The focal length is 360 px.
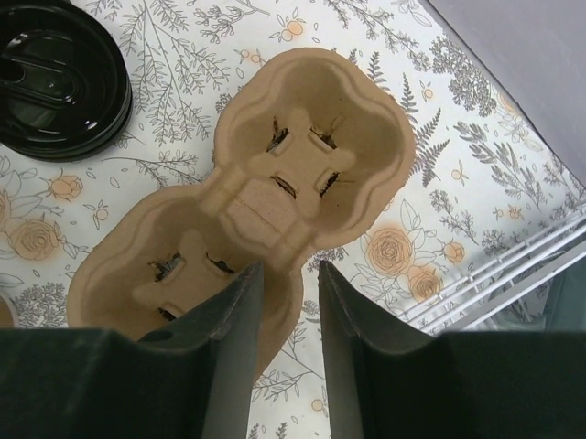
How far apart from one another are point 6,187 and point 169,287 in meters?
0.131

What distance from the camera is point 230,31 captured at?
276 millimetres

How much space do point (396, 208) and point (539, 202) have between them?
0.141 m

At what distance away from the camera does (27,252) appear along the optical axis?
0.764ft

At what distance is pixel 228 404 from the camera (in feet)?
0.242

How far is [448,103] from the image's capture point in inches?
12.18

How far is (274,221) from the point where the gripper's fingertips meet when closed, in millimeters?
49

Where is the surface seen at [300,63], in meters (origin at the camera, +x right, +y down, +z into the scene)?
(0.004, -0.093, 0.207)

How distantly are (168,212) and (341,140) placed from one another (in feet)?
0.401

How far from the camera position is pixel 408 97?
0.991ft

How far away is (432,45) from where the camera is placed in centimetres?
31.3

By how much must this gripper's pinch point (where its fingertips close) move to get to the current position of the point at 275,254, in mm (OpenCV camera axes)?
(-9, -2, 47)

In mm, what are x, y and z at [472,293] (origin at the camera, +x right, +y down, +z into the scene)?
(146, 57, 293)

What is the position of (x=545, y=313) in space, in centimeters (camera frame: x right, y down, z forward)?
(18.9, 6.7, 26.7)

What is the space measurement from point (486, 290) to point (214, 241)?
0.223m

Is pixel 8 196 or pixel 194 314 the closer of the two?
pixel 194 314

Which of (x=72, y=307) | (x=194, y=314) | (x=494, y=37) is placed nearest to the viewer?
(x=194, y=314)

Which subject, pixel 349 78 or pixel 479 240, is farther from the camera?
pixel 479 240

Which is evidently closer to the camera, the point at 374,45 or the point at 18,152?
the point at 18,152

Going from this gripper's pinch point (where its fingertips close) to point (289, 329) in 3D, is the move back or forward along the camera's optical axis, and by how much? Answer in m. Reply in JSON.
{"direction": "forward", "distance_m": 0.042}

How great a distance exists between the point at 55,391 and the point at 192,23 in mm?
299

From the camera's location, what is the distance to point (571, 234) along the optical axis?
1.005 ft

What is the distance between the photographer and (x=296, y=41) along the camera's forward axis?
0.941ft

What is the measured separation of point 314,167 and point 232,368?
0.182m

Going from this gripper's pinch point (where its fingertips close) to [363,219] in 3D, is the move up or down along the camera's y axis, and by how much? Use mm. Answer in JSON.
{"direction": "up", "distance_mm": 22}

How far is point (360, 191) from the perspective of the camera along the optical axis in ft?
0.683

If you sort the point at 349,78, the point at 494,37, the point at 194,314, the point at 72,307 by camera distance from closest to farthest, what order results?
the point at 194,314 < the point at 72,307 < the point at 349,78 < the point at 494,37
